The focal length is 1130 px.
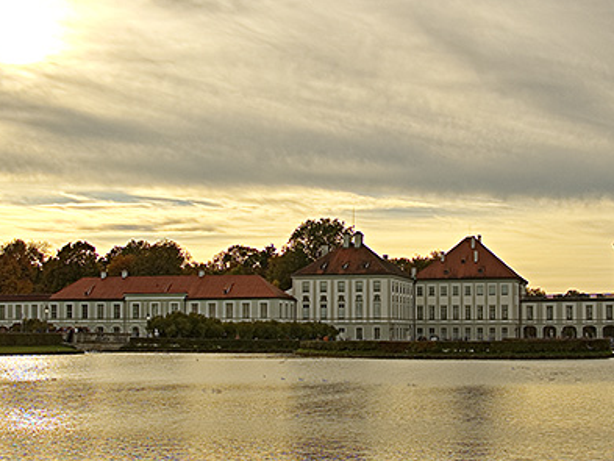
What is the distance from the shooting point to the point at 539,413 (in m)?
27.1

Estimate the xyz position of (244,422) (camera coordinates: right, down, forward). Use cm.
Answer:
(-137, 421, 2476)

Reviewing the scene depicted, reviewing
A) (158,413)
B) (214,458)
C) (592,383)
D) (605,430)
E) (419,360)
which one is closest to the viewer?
(214,458)

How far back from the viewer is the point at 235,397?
3263 centimetres

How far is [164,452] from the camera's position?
19.6 meters

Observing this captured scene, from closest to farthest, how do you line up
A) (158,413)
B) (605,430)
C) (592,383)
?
(605,430), (158,413), (592,383)

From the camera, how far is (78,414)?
2731 centimetres

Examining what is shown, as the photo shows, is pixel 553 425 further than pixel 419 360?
No

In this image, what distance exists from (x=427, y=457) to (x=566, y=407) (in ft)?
37.3

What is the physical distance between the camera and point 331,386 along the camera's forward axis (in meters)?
38.1

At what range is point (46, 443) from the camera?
21.3m

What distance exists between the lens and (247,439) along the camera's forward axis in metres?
21.4

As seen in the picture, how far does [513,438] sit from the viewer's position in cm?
2162

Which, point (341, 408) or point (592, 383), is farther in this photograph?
point (592, 383)

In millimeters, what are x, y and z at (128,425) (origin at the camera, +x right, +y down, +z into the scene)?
(-3826, 4198, 24304)

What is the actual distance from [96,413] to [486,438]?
1057 cm

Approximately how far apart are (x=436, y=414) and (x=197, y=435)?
6.72 meters

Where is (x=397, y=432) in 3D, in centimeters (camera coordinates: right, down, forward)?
(183, 407, 2275)

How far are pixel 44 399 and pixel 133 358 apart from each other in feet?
139

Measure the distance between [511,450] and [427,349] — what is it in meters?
51.9

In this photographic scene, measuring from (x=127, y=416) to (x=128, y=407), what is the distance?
289 centimetres

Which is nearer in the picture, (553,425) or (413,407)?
(553,425)

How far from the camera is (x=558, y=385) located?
3957cm
